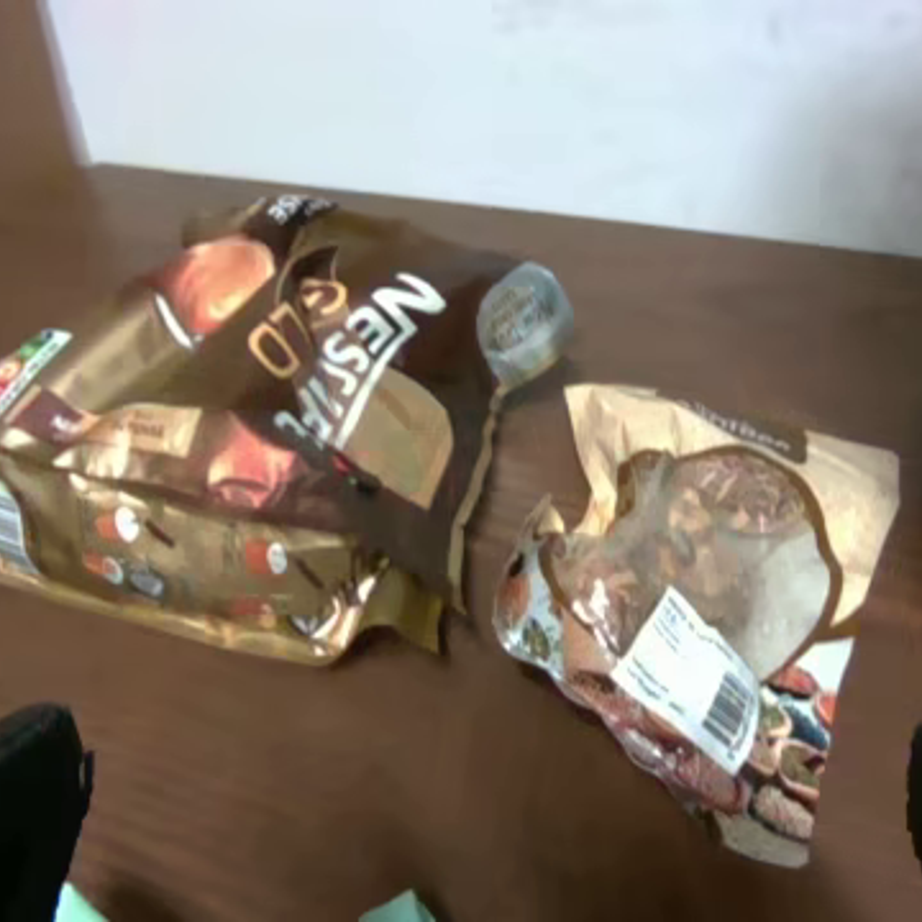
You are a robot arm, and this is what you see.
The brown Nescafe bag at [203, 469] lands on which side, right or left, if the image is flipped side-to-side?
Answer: right
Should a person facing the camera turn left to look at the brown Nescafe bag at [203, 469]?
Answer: no
